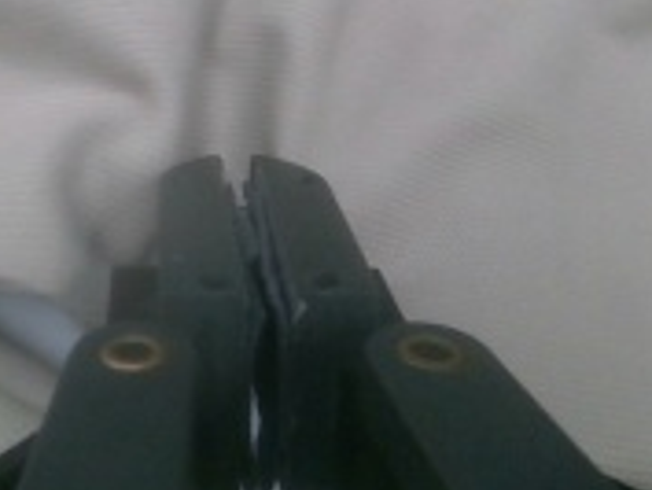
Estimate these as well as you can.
Camera distance of the surface at (558, 270)? No need to be exact.
5 inches
distance from camera to the surface at (248, 377)? No need to be exact.
3 inches
Please tell me the depth of the surface at (171, 333) as seen from the camera. No need to be exact.
3 inches
